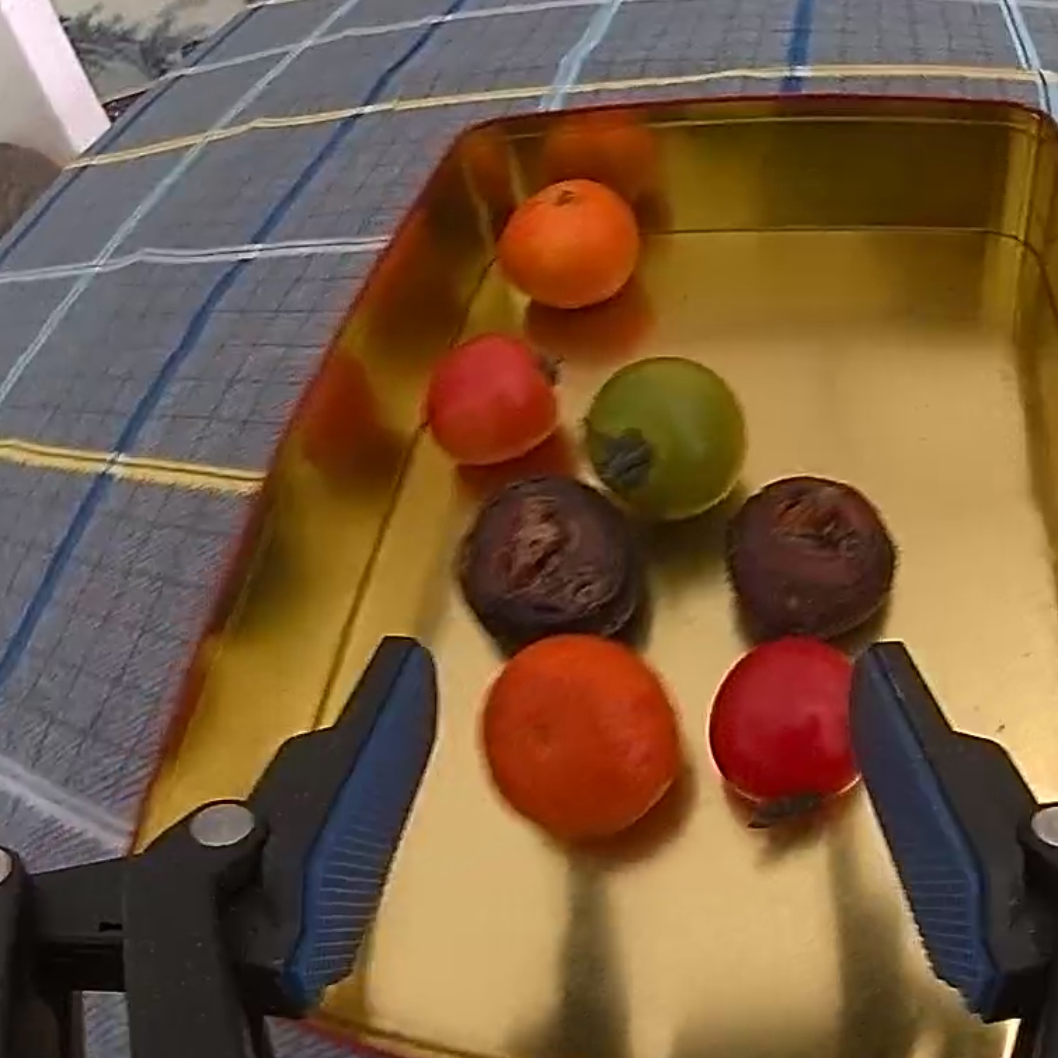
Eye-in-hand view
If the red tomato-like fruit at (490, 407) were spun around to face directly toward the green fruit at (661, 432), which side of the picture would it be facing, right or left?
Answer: right
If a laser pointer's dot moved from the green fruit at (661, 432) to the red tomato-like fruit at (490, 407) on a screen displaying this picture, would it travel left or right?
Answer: left
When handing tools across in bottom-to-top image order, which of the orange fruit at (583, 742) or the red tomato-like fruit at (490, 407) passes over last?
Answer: the red tomato-like fruit
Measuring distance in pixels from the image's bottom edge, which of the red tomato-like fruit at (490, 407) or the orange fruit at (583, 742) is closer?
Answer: the orange fruit
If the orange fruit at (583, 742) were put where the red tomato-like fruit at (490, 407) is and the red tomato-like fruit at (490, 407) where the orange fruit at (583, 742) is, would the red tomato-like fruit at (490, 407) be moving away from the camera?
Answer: no
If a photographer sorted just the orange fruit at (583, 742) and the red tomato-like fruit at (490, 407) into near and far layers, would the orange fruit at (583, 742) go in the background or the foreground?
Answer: the foreground
